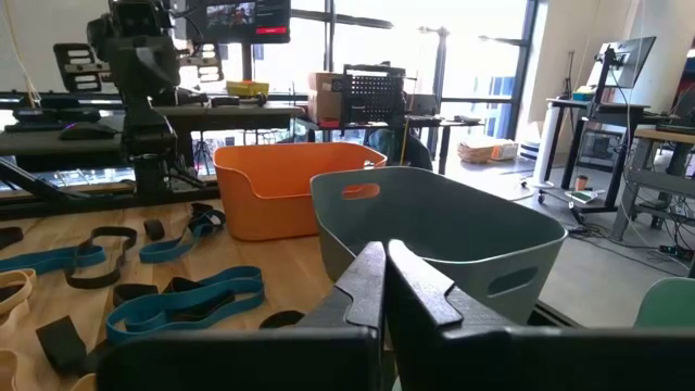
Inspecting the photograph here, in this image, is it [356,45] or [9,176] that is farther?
[356,45]

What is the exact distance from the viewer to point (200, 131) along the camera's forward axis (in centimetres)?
106.5

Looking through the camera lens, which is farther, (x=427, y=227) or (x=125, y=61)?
(x=427, y=227)

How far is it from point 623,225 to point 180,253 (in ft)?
10.558

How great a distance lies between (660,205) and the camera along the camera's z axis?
280.0 cm

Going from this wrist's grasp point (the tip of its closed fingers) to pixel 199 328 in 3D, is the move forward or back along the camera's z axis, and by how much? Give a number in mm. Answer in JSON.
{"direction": "forward", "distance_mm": 233}

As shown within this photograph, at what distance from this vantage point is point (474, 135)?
16.565ft

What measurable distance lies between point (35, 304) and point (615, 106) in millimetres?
3512

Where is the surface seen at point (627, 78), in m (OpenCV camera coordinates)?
(2.174, -0.938, 2.770)

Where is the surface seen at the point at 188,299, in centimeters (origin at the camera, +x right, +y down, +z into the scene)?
(-16.6, 10.3, 35.2)

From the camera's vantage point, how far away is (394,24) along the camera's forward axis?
376.7 cm

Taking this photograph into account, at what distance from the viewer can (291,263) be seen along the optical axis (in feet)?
1.581

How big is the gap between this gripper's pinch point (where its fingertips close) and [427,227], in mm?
417

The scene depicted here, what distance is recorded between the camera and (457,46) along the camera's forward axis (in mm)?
4211

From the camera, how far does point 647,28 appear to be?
9.691 ft

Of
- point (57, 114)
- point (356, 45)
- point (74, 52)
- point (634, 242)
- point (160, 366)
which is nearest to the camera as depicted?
point (160, 366)

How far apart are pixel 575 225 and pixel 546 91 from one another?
2511 millimetres

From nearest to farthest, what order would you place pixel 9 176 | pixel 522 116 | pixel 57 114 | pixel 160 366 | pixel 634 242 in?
pixel 160 366 < pixel 9 176 < pixel 57 114 < pixel 634 242 < pixel 522 116

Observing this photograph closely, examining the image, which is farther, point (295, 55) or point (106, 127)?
point (295, 55)

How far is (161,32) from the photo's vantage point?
457mm

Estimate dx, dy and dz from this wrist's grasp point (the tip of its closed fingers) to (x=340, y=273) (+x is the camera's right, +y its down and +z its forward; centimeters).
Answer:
(-2.6, 7.0, 29.7)

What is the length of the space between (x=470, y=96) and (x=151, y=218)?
4566 mm

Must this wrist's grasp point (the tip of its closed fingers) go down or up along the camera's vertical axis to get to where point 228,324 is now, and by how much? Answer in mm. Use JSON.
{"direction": "down", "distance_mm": 112}

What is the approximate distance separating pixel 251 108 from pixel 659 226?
11.412 feet

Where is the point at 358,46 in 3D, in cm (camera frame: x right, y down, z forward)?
(5.6, -158.4, 369.5)

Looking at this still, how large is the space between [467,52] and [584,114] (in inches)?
69.61

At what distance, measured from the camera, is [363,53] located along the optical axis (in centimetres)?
373.8
